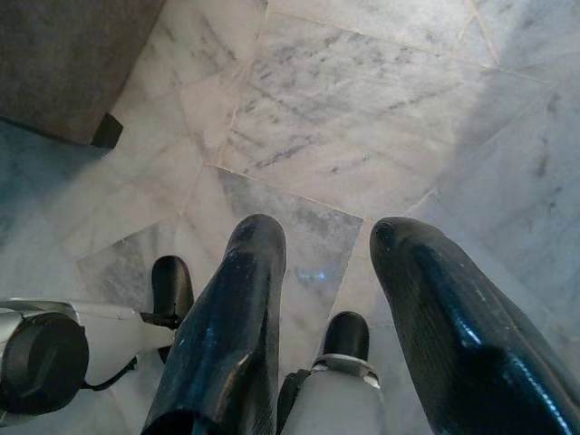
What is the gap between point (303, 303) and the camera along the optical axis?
0.65 metres

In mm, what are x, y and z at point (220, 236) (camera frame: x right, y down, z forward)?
(-127, 40, 678)

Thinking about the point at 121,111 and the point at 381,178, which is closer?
the point at 381,178

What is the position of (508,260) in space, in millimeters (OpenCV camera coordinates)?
(363, 74, 600)

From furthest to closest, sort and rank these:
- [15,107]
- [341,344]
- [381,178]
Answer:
1. [381,178]
2. [341,344]
3. [15,107]

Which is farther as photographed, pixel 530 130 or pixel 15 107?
pixel 530 130

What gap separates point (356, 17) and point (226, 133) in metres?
0.32

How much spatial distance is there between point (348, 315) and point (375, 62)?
1.477 feet

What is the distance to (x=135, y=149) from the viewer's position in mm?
720

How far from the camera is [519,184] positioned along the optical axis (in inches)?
23.80

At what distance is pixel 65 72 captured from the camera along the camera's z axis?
1.641 feet

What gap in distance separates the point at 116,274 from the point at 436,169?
2.043 ft

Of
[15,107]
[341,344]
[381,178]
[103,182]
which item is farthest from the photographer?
[103,182]

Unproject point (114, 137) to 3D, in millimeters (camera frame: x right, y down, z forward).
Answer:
(-340, -152, 709)

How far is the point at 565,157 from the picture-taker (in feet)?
1.95

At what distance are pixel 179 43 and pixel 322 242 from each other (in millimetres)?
483

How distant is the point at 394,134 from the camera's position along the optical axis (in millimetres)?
641

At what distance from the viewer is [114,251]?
0.71 m

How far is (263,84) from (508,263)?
0.53 meters

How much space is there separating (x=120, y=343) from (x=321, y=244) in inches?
13.82

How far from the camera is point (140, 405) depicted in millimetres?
670

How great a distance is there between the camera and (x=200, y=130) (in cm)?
70.1

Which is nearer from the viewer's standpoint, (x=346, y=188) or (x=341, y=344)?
(x=341, y=344)
